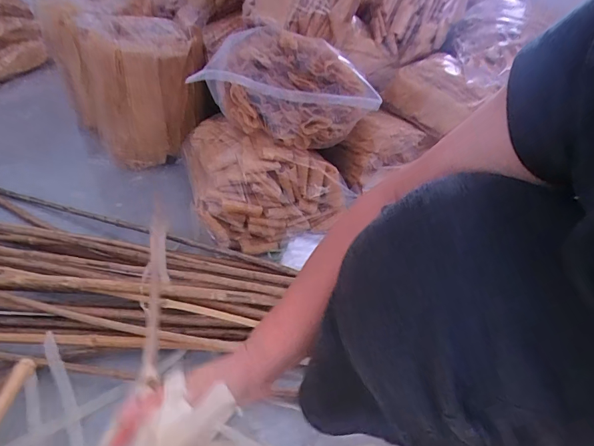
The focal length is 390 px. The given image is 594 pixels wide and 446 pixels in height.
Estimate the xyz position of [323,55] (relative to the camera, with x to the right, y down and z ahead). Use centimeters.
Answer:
(5.5, -34.7, 80.0)

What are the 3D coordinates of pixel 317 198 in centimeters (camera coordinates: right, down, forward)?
(4.4, -5.3, 83.5)

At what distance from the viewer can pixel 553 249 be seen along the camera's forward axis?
20.9 centimetres

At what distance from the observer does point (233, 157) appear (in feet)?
2.66

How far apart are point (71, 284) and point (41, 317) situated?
0.08 metres

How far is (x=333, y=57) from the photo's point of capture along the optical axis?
80.9 cm

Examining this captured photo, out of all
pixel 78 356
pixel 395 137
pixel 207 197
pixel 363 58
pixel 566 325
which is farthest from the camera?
pixel 363 58

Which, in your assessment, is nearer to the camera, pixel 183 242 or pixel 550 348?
pixel 550 348

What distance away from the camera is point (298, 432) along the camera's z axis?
579 millimetres

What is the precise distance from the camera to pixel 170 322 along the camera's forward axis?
66.9cm

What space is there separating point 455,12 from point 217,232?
2.964 ft

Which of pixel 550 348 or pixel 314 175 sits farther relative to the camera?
pixel 314 175

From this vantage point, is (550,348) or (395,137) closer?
(550,348)

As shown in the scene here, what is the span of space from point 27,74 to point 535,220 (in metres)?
2.02

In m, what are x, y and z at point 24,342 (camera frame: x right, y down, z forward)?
(-0.452, 0.198, 0.639)

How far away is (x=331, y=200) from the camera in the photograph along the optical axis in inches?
33.14

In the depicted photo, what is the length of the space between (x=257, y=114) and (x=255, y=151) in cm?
8.9

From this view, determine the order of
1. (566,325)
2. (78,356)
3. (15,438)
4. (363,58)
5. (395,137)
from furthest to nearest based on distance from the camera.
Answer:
(363,58)
(395,137)
(78,356)
(15,438)
(566,325)

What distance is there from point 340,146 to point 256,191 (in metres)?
0.24

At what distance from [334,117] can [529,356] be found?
69.6 cm

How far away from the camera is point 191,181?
37.40 inches

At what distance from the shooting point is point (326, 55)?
80.2cm

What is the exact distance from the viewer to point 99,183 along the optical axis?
113.8 centimetres
